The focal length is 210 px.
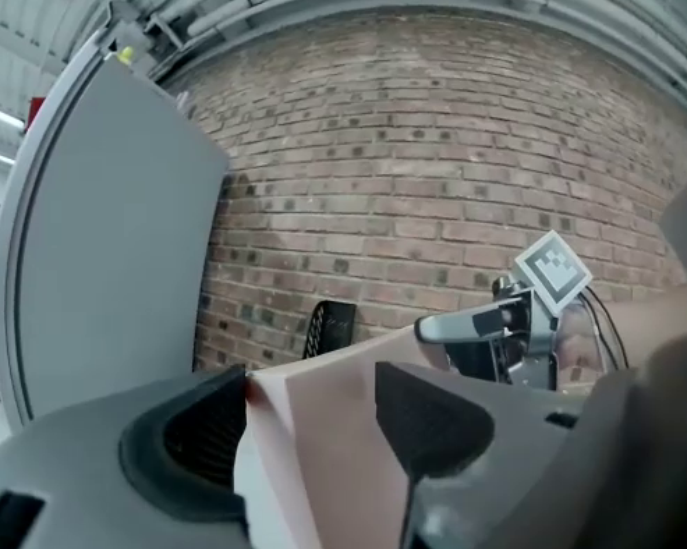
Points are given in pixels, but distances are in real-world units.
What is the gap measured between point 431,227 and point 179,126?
732mm

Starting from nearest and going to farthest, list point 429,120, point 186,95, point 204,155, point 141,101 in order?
point 141,101
point 204,155
point 429,120
point 186,95

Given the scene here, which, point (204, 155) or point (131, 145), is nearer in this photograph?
point (131, 145)

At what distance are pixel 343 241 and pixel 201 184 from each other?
46.4cm

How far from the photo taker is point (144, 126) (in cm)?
28.9

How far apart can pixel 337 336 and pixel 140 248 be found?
548 millimetres

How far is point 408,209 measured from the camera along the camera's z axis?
0.55 metres

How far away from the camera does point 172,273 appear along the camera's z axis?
462mm

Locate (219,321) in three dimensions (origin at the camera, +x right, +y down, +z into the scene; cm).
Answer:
(-41.5, 16.5, 62.9)

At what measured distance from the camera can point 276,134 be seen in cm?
64.8

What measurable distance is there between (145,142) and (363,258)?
0.63 m

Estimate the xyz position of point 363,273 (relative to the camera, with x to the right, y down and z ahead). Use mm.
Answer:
(52, -2, 557)

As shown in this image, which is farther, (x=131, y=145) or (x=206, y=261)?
(x=206, y=261)

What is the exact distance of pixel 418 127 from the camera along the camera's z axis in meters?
0.56

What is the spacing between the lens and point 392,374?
8.6cm

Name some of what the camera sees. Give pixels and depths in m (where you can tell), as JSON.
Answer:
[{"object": "folder", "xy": [321, 496]}, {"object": "file holder", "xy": [329, 328], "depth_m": 0.554}]

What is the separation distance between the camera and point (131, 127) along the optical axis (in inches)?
10.27

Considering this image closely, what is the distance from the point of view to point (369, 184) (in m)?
0.57
